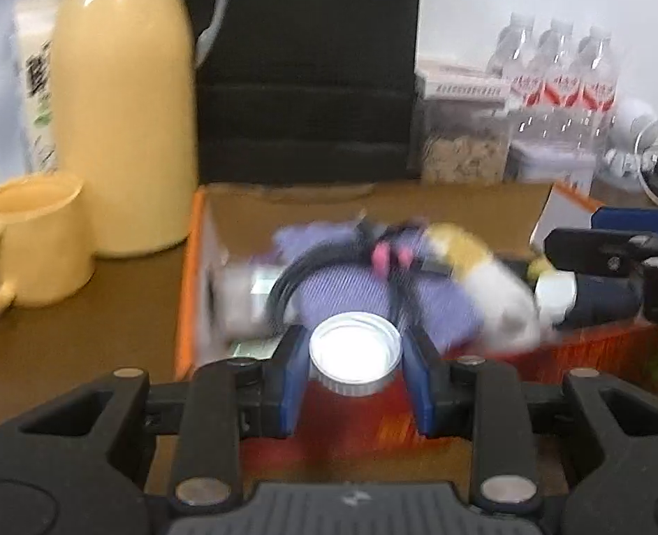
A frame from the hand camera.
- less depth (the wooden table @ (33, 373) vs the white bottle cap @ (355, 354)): white bottle cap
